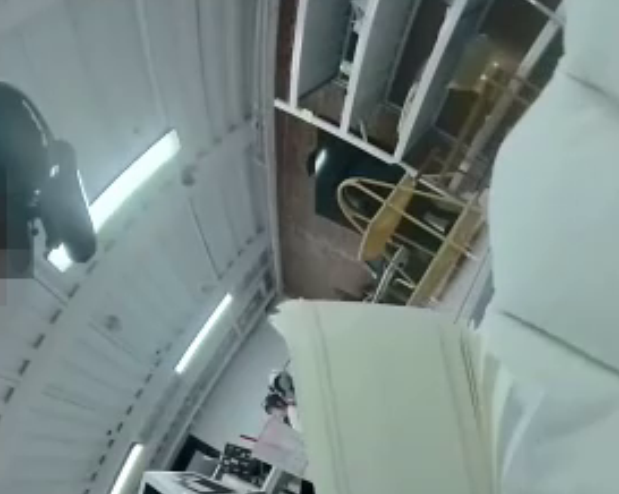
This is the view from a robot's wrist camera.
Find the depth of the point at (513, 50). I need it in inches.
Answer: 62.0 inches
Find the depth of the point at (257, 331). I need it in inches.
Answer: 213.0 inches
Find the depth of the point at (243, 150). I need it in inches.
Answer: 148.1 inches
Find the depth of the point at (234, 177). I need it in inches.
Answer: 151.8 inches
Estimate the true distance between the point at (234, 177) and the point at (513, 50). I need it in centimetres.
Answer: 287.4 centimetres
